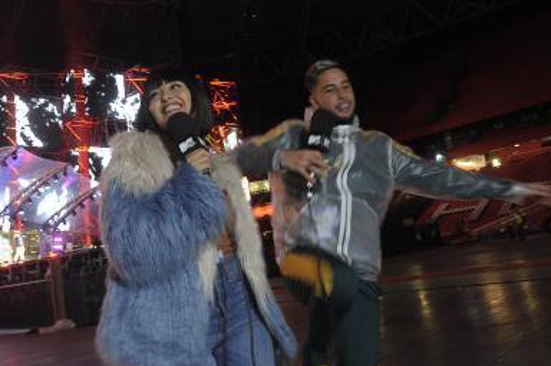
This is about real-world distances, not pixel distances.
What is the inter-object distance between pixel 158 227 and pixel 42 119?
26016 millimetres

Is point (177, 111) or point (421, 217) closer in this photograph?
point (177, 111)

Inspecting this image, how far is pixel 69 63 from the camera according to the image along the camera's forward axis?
87.1ft

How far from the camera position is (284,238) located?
2.42 metres

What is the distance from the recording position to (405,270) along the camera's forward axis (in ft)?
41.0

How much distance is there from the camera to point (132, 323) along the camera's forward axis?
1.65 m

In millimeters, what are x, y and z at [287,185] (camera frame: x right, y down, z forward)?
(46, 6, 2423)

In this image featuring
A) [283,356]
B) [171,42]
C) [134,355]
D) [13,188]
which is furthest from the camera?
[171,42]

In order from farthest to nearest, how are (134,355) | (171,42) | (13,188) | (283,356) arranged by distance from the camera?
(171,42)
(13,188)
(283,356)
(134,355)

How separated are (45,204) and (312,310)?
63.0 feet

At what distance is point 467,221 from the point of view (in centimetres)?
2013

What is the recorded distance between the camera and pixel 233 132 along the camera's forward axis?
28.6 meters

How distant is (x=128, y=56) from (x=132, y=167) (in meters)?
28.9

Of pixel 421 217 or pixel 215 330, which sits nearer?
pixel 215 330

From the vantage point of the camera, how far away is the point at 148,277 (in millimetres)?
1626

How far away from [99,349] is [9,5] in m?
26.9

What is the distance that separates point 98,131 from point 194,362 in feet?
88.1

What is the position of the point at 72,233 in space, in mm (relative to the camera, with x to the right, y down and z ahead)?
(-7724, 1867, 21747)

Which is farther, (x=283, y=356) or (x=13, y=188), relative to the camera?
(x=13, y=188)

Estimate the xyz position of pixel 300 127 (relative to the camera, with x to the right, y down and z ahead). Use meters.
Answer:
(0.11, -0.25, 2.54)

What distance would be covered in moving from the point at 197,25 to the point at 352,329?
27.7 metres

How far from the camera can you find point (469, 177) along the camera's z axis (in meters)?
2.65

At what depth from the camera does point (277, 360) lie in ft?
6.42
